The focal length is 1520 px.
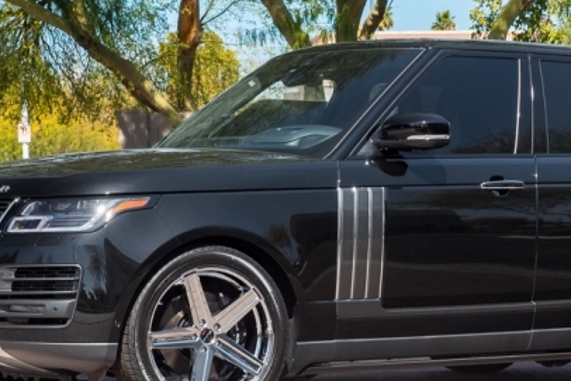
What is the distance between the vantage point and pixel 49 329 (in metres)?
7.15

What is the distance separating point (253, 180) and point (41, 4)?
13.2 metres

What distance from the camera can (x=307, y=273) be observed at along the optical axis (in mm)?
7616

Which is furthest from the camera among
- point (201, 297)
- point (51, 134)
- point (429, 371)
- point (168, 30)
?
point (51, 134)

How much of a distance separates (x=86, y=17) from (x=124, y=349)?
12.7 metres

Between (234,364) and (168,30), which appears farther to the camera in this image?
(168,30)

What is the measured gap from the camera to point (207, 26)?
74.7ft

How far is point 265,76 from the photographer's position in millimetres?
8869

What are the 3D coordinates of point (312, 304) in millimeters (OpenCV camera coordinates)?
(138, 574, 7650)

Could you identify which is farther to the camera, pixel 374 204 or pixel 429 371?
pixel 429 371

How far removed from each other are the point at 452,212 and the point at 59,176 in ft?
6.83

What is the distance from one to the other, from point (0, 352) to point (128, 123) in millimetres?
12850

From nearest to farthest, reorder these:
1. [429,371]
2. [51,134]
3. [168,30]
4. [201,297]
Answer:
[201,297]
[429,371]
[168,30]
[51,134]

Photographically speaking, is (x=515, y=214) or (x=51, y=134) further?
(x=51, y=134)

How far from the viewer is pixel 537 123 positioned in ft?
27.9

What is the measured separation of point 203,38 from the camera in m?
22.7

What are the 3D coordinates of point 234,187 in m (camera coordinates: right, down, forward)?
(-0.25, -0.01, 7.46)

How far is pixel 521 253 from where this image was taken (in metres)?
8.22

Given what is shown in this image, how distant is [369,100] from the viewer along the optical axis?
26.4 feet

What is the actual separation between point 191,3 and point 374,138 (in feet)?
44.6

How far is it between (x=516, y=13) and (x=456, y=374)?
844 cm

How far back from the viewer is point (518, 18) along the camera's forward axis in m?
19.0

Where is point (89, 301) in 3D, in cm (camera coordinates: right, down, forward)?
(-92, 52, 713)
